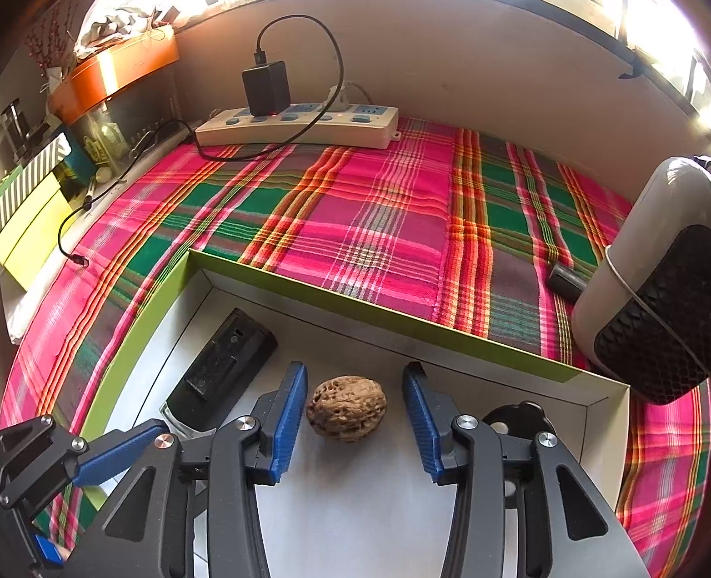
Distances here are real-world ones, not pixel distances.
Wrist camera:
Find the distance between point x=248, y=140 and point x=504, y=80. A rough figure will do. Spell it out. thirty-two centimetres
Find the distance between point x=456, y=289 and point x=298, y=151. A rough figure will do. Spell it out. twenty-one centimetres
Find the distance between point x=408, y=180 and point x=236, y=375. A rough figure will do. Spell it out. twenty centimetres
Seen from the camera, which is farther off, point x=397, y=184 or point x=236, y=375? point x=397, y=184
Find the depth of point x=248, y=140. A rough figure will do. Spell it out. twenty-eight centimetres
